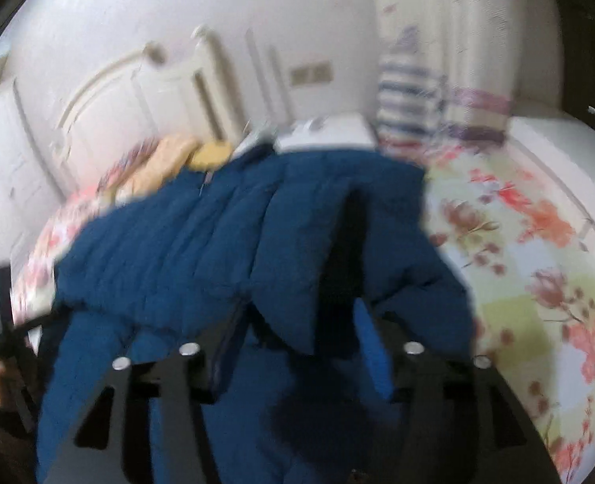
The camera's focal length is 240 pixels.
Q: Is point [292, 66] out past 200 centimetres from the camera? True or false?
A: false
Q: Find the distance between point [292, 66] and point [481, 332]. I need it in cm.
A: Roughly 105.2 centimetres in a straight line.
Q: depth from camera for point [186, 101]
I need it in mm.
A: Looks like 899 millimetres.
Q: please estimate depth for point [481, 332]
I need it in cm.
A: 13.2 centimetres or so.
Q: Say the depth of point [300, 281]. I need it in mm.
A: The camera is 134 millimetres from point [300, 281].
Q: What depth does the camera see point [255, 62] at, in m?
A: Point [255, 62] sits about 0.806 metres away.
